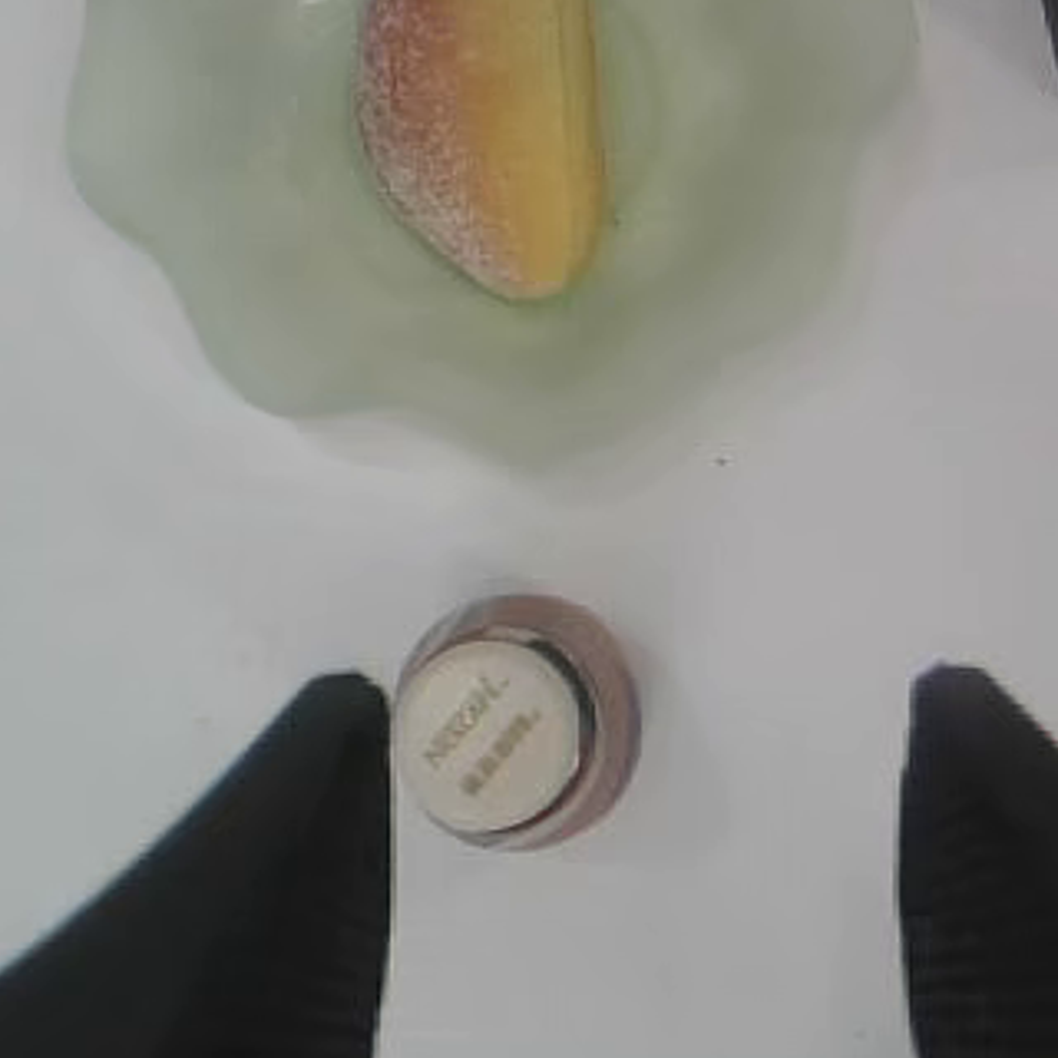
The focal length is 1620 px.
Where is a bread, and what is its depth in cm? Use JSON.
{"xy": [477, 90], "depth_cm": 40.9}
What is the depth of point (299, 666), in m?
0.445
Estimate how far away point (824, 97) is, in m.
0.436
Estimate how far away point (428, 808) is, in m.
0.277
